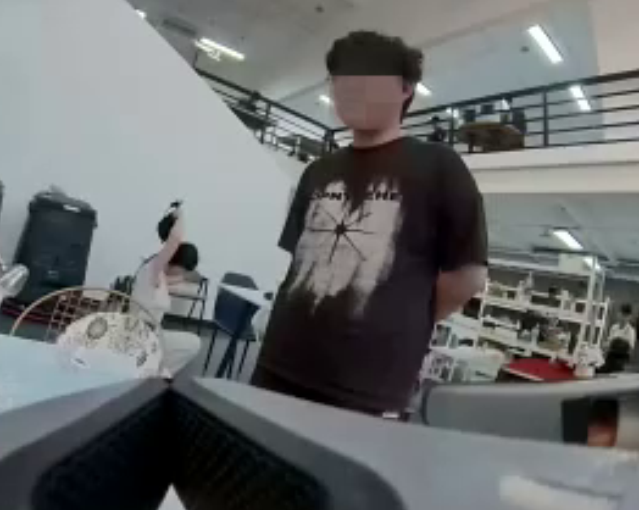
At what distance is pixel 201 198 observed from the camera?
3.665 meters

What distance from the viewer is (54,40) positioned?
243.5cm

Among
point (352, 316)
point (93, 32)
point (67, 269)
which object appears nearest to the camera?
point (352, 316)

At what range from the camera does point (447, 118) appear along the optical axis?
5.555 meters

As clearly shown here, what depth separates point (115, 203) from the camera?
9.920 ft

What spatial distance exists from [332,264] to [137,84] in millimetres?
3258

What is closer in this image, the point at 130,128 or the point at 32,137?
the point at 32,137

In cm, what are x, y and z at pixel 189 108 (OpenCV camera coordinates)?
(-128.0, -153.1, 348.2)

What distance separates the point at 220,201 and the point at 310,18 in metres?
4.225

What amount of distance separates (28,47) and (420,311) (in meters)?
3.689

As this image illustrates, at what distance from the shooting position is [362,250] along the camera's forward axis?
34.24 inches

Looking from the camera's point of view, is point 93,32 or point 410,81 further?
point 93,32

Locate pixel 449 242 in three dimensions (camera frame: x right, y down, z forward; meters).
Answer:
(0.291, -0.023, 0.876)

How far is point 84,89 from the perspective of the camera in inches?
106.10

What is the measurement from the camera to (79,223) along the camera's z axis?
238.6 cm

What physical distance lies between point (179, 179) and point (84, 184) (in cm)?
98.3

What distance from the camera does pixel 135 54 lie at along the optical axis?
9.868 feet

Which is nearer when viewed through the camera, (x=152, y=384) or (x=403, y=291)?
(x=152, y=384)

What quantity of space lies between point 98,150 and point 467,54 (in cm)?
519.5

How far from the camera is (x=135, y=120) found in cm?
308.3

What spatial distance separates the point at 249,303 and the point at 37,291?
1605 millimetres

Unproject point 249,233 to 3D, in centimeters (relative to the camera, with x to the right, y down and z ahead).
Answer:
(-76.0, -23.8, 414.3)

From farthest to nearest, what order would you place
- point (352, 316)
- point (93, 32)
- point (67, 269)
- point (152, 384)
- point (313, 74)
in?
1. point (313, 74)
2. point (93, 32)
3. point (67, 269)
4. point (352, 316)
5. point (152, 384)
